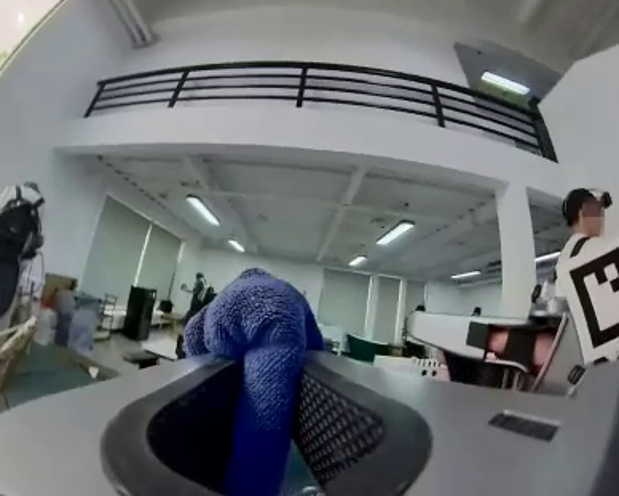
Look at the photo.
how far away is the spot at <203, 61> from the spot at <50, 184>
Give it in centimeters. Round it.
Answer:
It's about 268 cm.
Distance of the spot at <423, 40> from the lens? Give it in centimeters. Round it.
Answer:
I'd estimate 264 cm.
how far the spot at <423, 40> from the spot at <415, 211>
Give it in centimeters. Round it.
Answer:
My estimate is 243 cm.
